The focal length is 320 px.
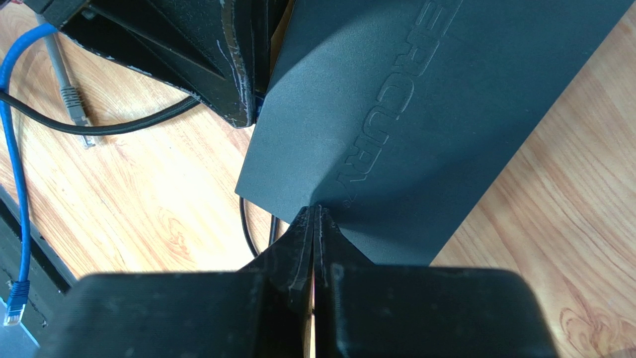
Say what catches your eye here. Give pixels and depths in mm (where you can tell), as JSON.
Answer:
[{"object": "blue cable", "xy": [15, 152]}, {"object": "grey plug", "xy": [72, 97], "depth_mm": 225}]

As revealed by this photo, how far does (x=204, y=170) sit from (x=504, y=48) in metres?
0.17

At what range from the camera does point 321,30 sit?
125mm

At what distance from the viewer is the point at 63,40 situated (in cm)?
22.0

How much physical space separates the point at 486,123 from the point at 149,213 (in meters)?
0.23

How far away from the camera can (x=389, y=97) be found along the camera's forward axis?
12.5 centimetres

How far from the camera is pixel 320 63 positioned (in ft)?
0.42

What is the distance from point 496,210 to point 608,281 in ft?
0.18

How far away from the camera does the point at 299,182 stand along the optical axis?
151 millimetres

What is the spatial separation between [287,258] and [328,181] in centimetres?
6.3

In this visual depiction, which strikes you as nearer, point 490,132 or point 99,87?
point 490,132

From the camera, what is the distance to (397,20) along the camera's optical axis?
0.377 feet

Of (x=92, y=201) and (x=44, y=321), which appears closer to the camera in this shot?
(x=92, y=201)

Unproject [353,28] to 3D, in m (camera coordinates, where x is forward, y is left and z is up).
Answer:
(0.121, -0.015, 0.056)

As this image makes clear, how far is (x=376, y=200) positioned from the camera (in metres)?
0.14

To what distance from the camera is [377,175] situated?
137mm

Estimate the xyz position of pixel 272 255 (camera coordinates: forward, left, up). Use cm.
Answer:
(8.9, 1.2, -2.2)
